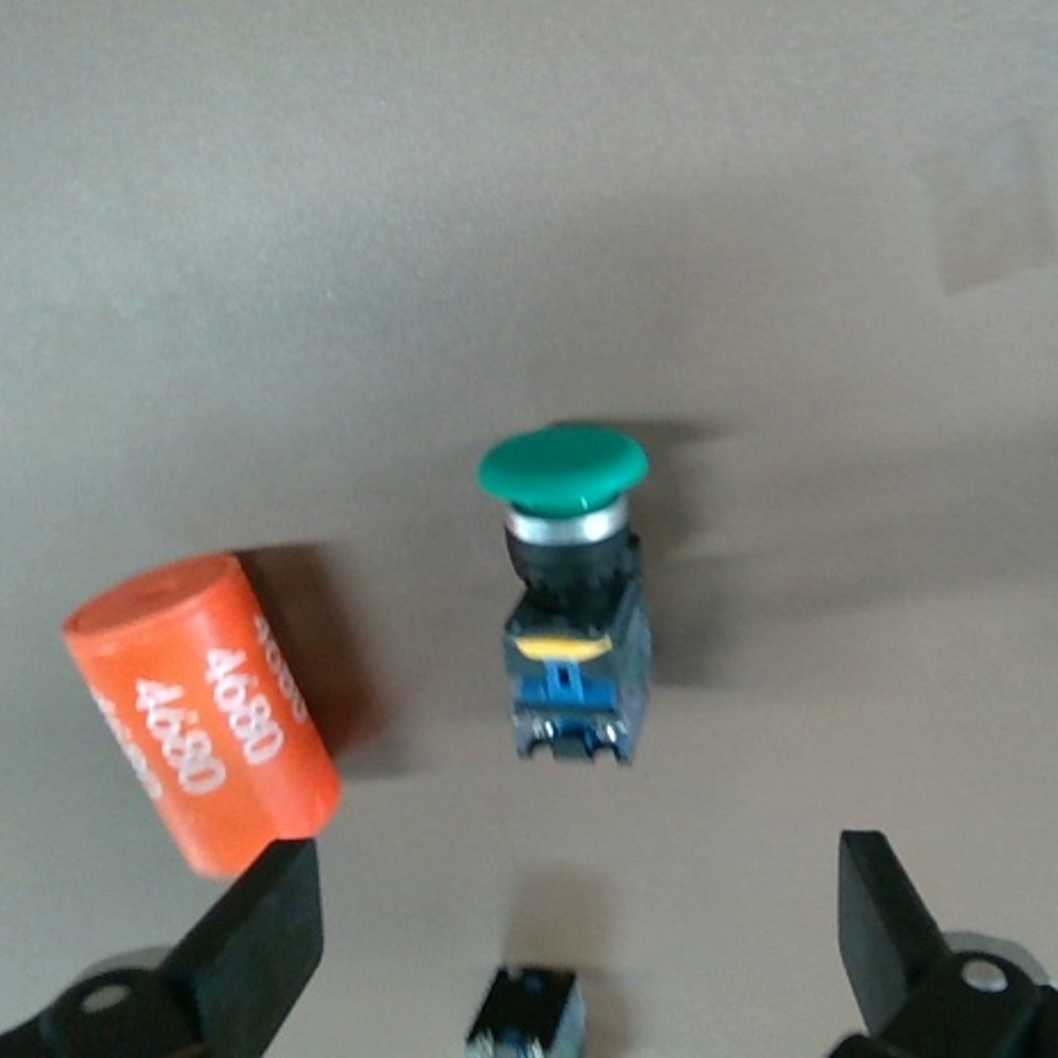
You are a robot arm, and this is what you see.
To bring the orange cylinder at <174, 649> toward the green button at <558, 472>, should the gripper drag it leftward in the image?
no

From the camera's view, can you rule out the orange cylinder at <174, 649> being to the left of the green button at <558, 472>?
no

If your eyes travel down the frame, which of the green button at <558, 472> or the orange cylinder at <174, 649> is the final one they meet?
the orange cylinder

